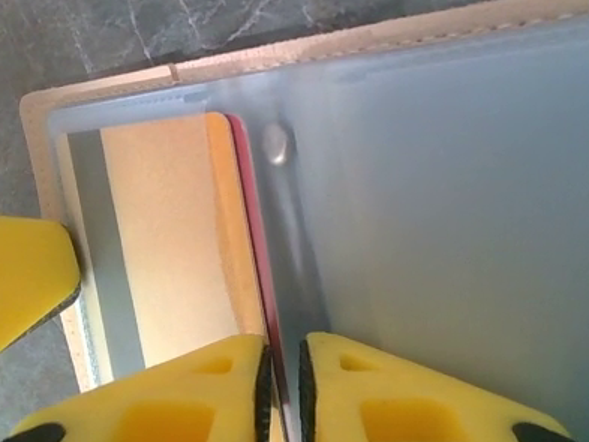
[request] what in-plane offset gets the end effector aligned with the red card at pixel (x=261, y=250) in the wrist cam view
[reply] 0.4 cm to the left, then 1.7 cm up
[request] remaining TCP advance to the red card at pixel (x=261, y=250)?
[reply] 0.5 cm
